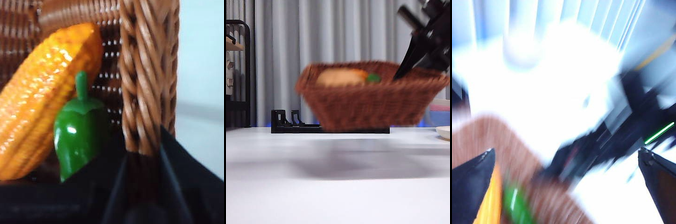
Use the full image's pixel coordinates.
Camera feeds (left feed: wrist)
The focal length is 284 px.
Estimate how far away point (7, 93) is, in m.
0.179
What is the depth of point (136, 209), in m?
0.089
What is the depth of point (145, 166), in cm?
10.3
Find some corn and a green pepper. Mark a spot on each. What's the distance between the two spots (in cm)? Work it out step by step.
Corn: pixel (36, 105), depth ≈ 16.8 cm
Green pepper: pixel (79, 130), depth ≈ 15.3 cm
Difference in the image plane ≈ 3.1 cm
Depth difference = 16.8 − 15.3 = 1.5 cm
Straight-line distance = √(difference in the image plane² + depth difference²) = √(3.1² + 1.5²) = 3.4 cm
